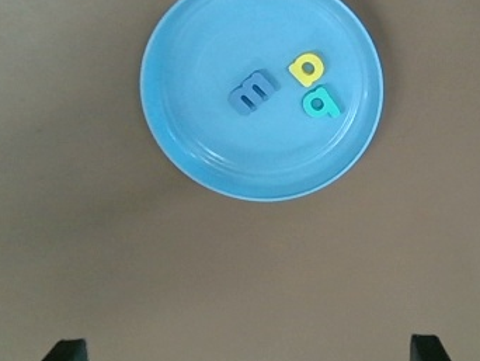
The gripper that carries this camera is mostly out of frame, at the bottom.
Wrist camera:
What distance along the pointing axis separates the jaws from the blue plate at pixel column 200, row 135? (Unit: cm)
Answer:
31.8cm.
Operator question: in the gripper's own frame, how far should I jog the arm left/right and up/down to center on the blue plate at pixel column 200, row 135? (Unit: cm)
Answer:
6.6cm left and 3.9cm up.
